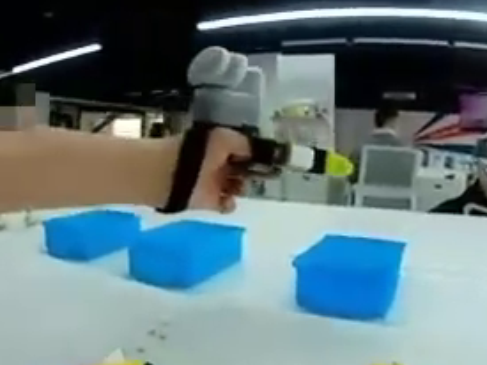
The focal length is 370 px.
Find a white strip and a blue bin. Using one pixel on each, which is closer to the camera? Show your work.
White strip: at (340, 11), depth ≈ 352.7 cm
Blue bin: at (347, 277), depth ≈ 39.8 cm
Comparison: 39.8 < 352.7
Answer: blue bin
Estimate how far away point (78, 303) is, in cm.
39.6
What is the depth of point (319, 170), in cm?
37.3
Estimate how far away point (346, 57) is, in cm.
479.4
